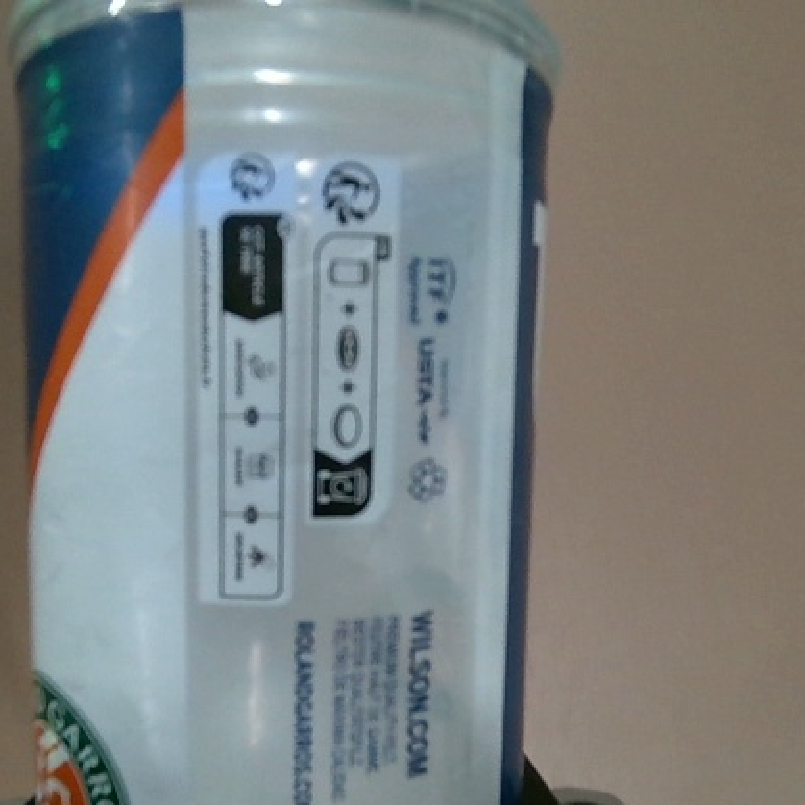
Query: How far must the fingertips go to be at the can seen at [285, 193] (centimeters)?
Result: 12.3 cm.
